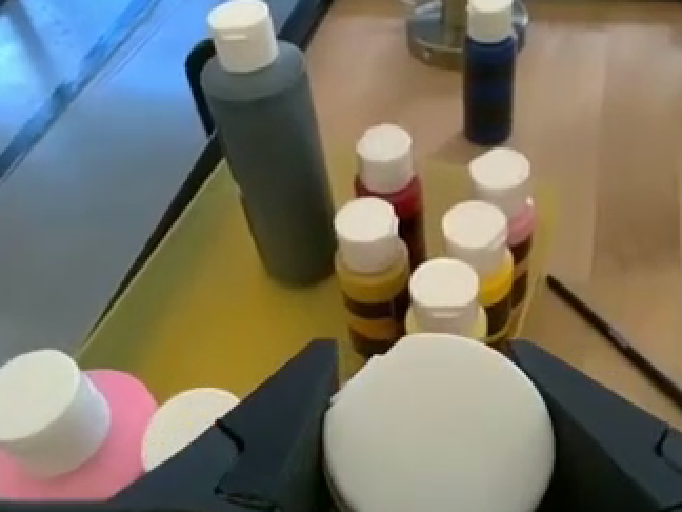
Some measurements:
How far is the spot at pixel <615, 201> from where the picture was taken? 16.4in
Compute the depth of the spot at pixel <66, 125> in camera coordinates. 79.0in
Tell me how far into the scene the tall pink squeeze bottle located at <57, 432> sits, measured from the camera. 6.9in
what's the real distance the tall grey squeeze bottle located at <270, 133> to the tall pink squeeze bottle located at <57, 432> 7.1in
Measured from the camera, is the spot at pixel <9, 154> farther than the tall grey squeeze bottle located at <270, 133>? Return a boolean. true
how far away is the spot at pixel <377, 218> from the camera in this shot 11.5in
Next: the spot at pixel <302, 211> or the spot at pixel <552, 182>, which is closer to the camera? the spot at pixel <302, 211>
